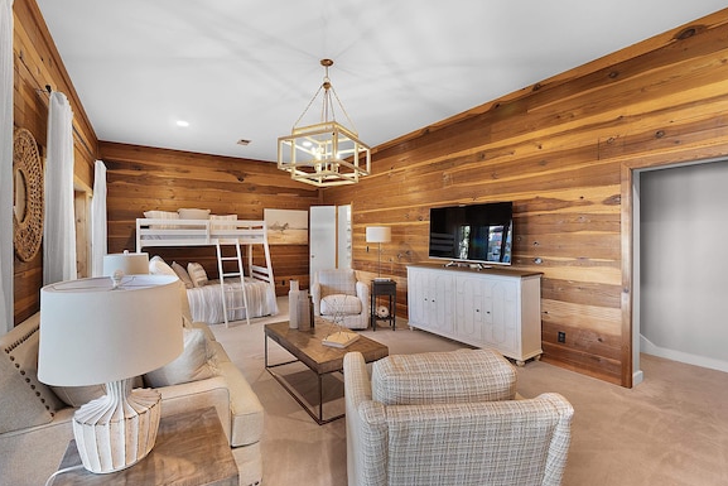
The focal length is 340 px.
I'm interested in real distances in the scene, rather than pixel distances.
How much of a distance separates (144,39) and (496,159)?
3611mm

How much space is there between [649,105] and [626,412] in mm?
2405

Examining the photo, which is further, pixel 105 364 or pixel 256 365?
pixel 256 365

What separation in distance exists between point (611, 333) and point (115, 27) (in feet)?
15.3

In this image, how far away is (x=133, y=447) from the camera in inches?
43.5

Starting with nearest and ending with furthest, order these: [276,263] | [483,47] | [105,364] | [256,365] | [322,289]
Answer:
[105,364], [483,47], [256,365], [322,289], [276,263]

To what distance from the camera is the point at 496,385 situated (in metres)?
1.32

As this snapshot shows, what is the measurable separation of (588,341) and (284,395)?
9.07 feet

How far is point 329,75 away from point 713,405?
160 inches

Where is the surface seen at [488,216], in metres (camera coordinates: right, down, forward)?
(1.42, -0.30, 4.01)

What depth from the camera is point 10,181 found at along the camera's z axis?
1.53 meters

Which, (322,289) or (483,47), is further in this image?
(322,289)

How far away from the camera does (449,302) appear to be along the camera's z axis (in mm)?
4110

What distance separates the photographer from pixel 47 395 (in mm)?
1344

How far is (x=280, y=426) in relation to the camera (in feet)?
7.75

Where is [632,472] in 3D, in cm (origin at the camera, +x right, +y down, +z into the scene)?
(148, 127, 200)

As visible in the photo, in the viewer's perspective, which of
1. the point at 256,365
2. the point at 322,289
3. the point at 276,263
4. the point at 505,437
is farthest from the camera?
the point at 276,263

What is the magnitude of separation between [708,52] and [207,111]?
4630mm

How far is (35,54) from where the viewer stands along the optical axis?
221 centimetres

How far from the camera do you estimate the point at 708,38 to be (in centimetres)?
261

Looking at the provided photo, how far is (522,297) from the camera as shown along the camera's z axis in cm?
341

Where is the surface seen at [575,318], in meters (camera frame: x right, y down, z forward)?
(2.00, 0.72, 3.38)
